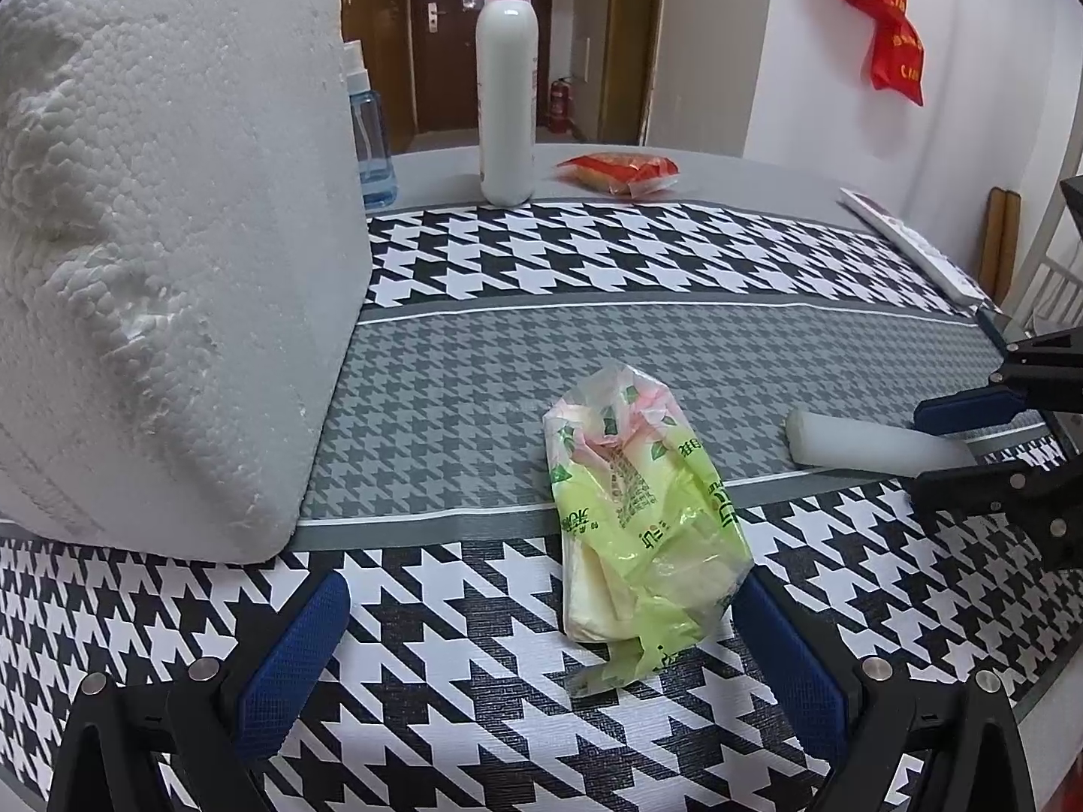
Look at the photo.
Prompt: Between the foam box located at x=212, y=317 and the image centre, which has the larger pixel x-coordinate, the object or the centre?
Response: The centre

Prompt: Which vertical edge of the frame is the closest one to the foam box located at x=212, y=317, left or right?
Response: Left

